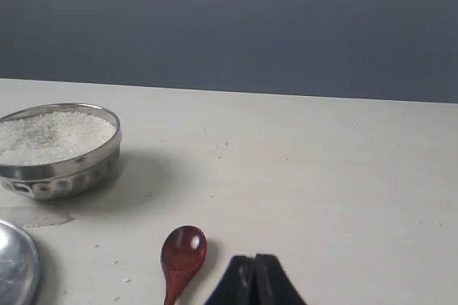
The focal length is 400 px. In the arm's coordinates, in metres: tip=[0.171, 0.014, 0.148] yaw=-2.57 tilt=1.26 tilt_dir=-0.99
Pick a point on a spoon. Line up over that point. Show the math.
Spoon: at (183, 250)
Where the gripper would land: below the picture
Offset right in the picture ≈ -0.062 m
Offset up in the picture ≈ 0.159 m
Picture right, in the arm's axes = (cos(yaw), sin(yaw)) = (cos(-2.57), sin(-2.57)) = (-0.841, -0.541)
Picture up, in the arm's axes = (-sin(yaw), cos(yaw)) = (0.541, -0.841)
Move = offset right × picture right + offset up × picture up = -0.062 × (-0.841, -0.541) + 0.159 × (0.541, -0.841) = (0.138, -0.100) m
Goal = tip + move = (0.171, 0.014) + (0.138, -0.100) = (0.309, -0.086) m
Length of the move = √(0.138² + (-0.100)²) = 0.170 m
Already lined up (within 0.02 m)? 0.170 ≥ 0.02, so no
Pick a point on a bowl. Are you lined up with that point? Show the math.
Bowl: at (63, 179)
Where the gripper would land: below the picture
Offset right in the picture ≈ -0.181 m
Offset up in the picture ≈ 0.220 m
Picture right, in the arm's axes = (cos(yaw), sin(yaw)) = (cos(-2.57), sin(-2.57)) = (-0.841, -0.541)
Picture up, in the arm's axes = (-sin(yaw), cos(yaw)) = (0.541, -0.841)
Move = offset right × picture right + offset up × picture up = -0.181 × (-0.841, -0.541) + 0.220 × (0.541, -0.841) = (0.271, -0.087) m
Goal = tip + move = (0.171, 0.014) + (0.271, -0.087) = (0.442, -0.073) m
Length of the move = √(0.271² + (-0.087)²) = 0.285 m
Lined up (within 0.02 m)? 0.285 ≥ 0.02, so no
